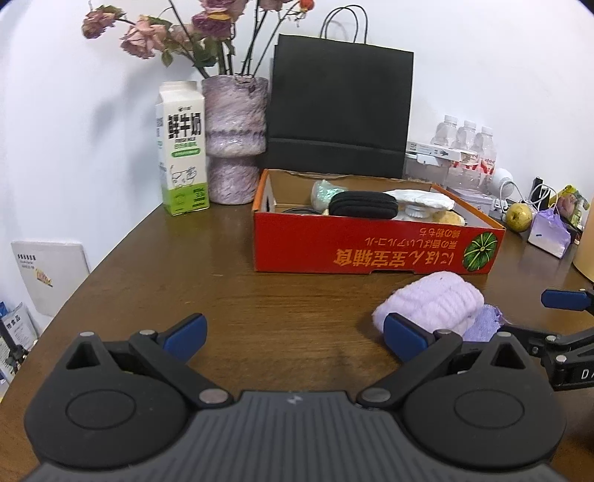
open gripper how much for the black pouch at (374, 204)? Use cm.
It measures about 2.6 cm.
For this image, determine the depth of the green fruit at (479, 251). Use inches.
Roughly 12.0 in.
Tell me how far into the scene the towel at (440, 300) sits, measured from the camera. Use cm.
The camera is 18.7 cm from the towel at (440, 300).
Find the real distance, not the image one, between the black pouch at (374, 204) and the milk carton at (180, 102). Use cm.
Approximately 34.2 cm.
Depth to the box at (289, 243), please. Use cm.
Approximately 28.6 cm.
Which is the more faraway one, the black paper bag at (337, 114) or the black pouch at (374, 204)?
The black paper bag sits farther back.
